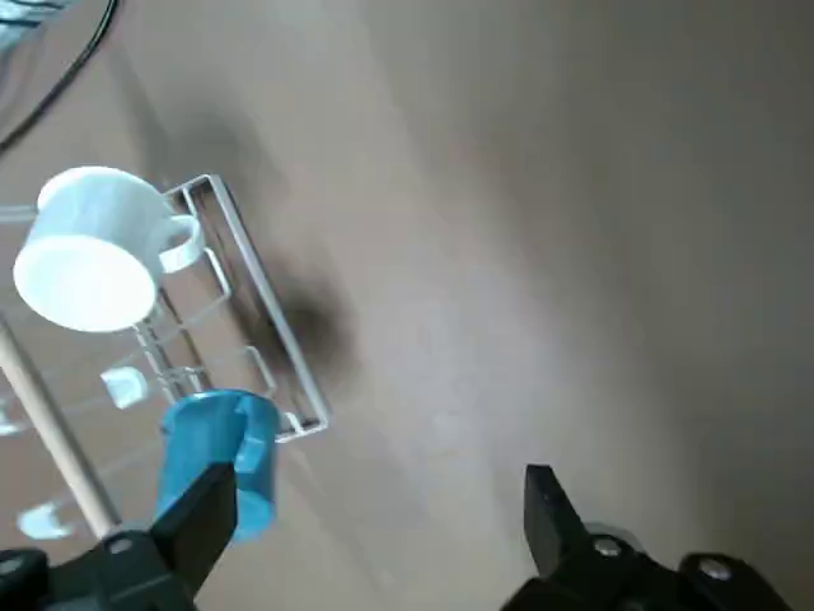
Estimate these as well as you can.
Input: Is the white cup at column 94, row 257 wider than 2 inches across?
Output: yep
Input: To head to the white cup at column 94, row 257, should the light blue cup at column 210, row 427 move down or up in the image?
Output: up
